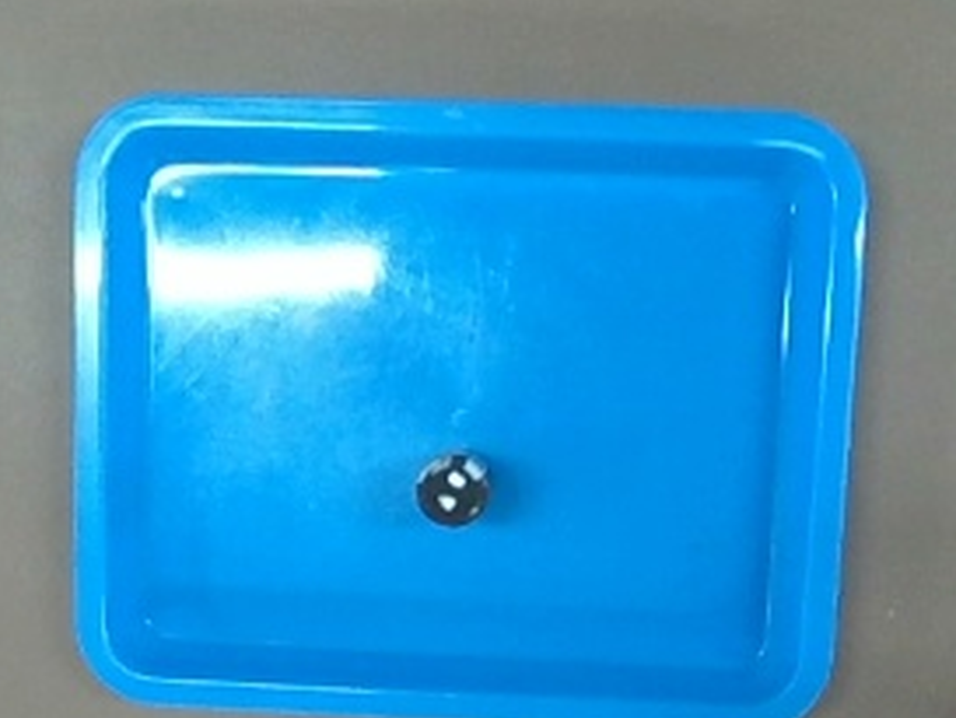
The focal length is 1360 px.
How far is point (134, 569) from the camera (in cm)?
62.0
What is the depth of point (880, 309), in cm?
59.6
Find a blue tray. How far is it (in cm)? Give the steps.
Location: (334, 295)
Edge pixels: (78, 401), (848, 425)
Span in pixels = √((848 - 78)² + (425 - 401)²) = 770 px
Actual span ≈ 33.3 cm
Distance = focal length × actual span / span in pixels = 1360 × 33.3 / 770 = 58.8 cm
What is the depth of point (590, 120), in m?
0.564
